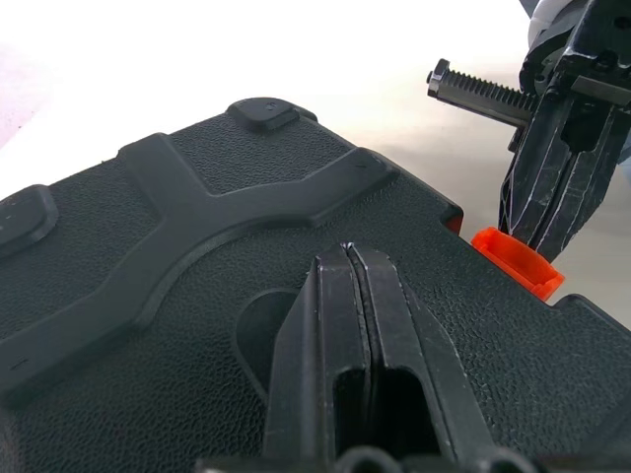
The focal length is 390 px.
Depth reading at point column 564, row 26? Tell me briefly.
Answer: Depth: 13.3 centimetres.
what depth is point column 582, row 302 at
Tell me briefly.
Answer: 9.3 centimetres.
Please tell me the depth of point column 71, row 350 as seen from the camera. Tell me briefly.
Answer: 9.0 centimetres, roughly.
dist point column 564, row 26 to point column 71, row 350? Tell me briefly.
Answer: 18.0 centimetres
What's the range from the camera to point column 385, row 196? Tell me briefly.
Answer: The camera is 12.1 centimetres from point column 385, row 196.
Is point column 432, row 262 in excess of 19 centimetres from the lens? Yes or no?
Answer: no
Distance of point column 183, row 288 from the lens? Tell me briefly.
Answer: About 10.2 centimetres from the camera.
